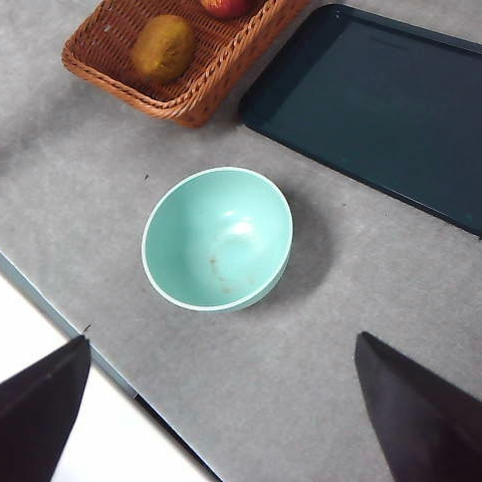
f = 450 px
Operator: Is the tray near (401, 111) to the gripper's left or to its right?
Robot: Looks like right.
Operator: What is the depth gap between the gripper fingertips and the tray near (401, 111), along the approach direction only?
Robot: Something like 30.6 centimeters.
